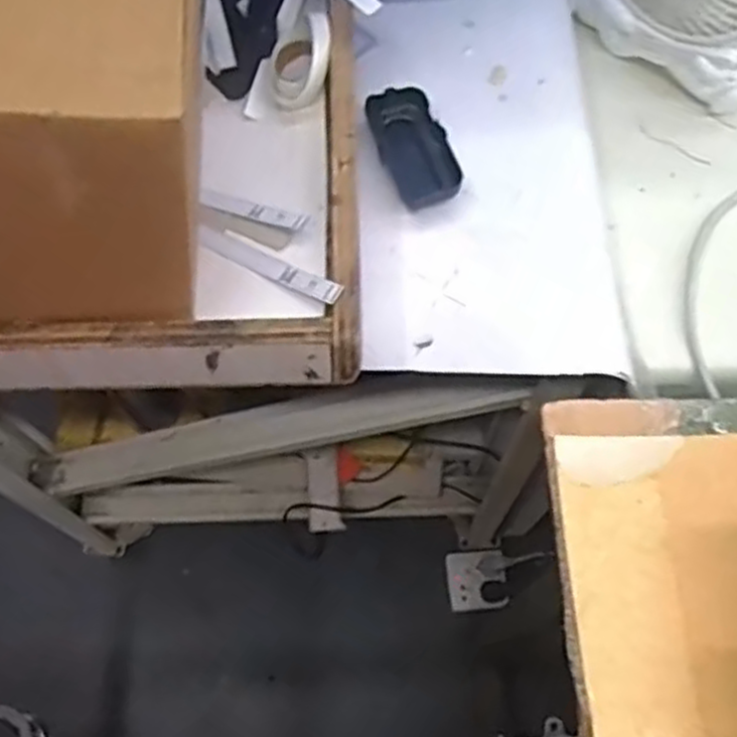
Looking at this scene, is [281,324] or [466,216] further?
[466,216]

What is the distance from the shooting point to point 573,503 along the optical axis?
493 mm

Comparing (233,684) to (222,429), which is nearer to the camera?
(222,429)

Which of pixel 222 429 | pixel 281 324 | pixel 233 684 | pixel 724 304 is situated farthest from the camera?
pixel 233 684

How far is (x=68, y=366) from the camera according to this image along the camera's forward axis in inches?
19.62

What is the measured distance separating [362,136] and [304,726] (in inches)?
37.10

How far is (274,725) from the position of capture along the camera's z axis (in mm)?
1222

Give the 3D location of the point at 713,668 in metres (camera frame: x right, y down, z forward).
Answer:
(0.199, 0.173, 0.455)

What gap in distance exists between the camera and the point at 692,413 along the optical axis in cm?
53.1

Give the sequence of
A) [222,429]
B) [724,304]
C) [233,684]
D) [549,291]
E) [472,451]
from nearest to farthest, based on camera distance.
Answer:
[549,291] → [724,304] → [222,429] → [472,451] → [233,684]

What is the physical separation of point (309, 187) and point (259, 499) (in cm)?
60.3

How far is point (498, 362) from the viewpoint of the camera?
556 mm

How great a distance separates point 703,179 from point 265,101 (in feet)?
1.282

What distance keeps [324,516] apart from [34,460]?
36.4cm

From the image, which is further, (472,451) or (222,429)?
(472,451)

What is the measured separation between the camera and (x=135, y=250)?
444 mm

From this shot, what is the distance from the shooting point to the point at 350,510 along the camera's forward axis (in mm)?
1051

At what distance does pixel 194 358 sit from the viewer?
1.623 ft

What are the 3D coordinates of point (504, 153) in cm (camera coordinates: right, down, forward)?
(10.9, -17.3, 63.4)

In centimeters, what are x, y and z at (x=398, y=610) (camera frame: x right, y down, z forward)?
(4.8, 38.2, 124.8)

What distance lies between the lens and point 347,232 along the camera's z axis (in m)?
0.519

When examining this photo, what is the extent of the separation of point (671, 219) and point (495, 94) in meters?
0.184

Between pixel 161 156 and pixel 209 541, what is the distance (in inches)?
39.52
